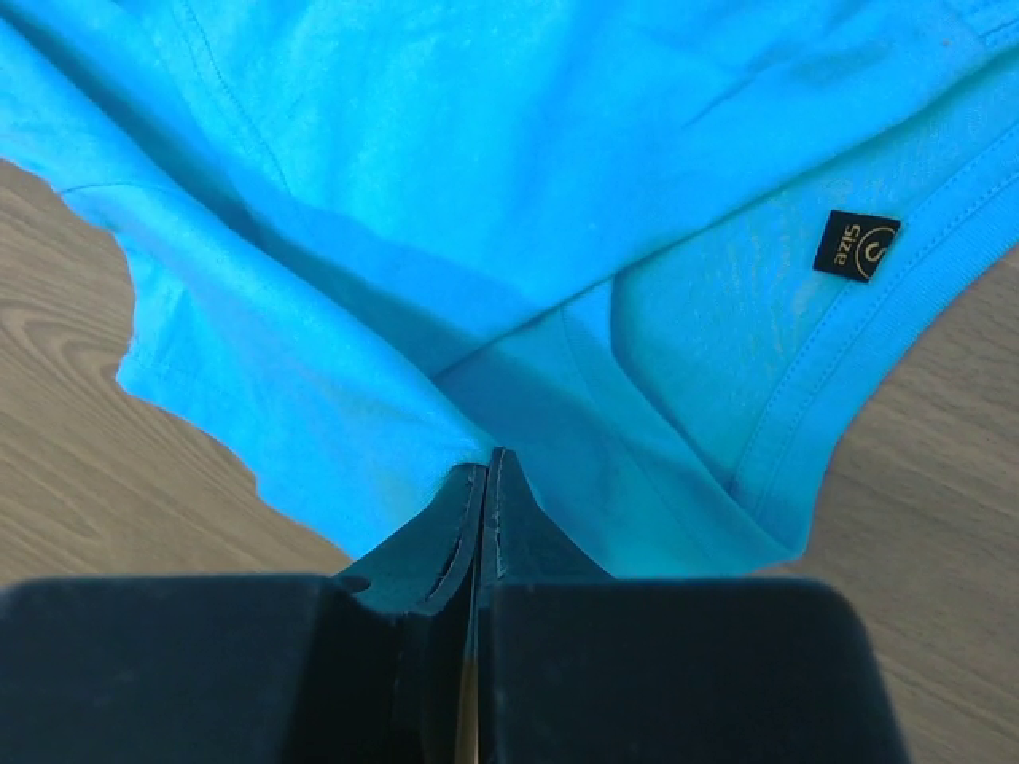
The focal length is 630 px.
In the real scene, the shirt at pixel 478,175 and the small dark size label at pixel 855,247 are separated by ten centimetres, point to point.
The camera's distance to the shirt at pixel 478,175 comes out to eighteen centimetres.
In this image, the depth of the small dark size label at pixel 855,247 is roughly sixteen centimetres.
